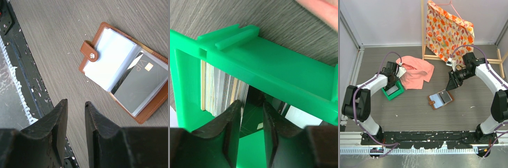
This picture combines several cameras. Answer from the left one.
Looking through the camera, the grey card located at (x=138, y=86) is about 0.240 m away.
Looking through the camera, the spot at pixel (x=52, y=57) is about 0.371 m away.
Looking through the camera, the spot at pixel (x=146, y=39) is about 0.242 m away.
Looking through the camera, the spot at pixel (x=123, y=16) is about 0.259 m away.
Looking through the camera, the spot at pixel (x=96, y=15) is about 0.288 m away.
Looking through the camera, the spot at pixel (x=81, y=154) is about 0.353 m away.
